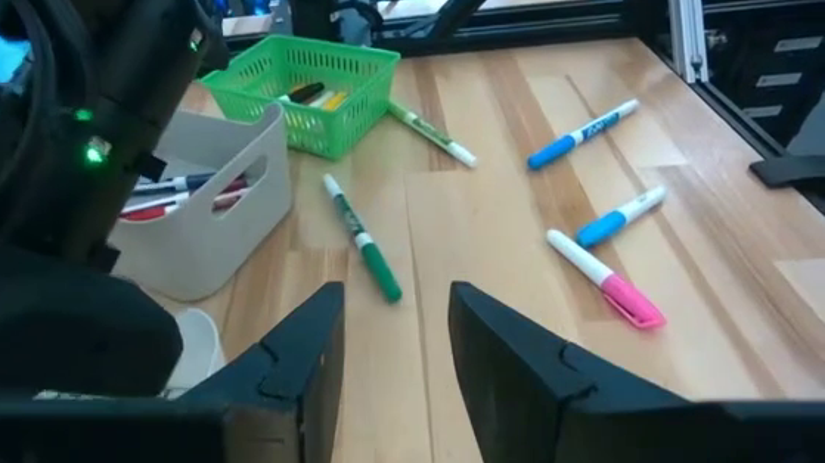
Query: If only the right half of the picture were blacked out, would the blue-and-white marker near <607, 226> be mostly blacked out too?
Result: yes
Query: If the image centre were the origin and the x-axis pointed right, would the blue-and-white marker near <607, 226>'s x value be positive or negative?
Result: positive
